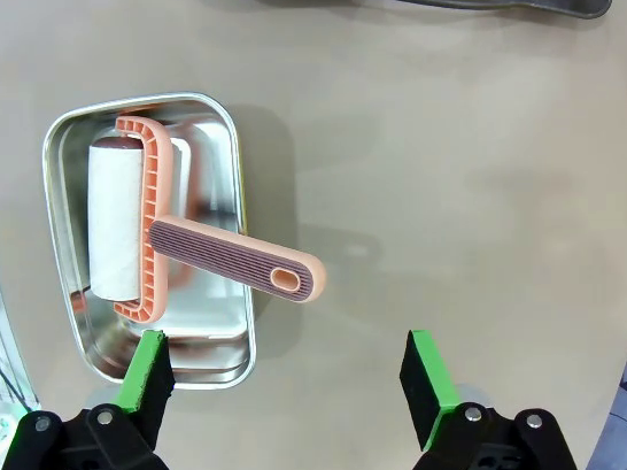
Estimate depth: the spot at (262, 260). I need it in metres.
Answer: Approx. 0.20 m.
Estimate depth: the spot at (417, 121). I need it in metres.
Answer: Approx. 0.27 m.
Estimate depth: the spot at (440, 58). I need it in metres.
Answer: Approx. 0.26 m.
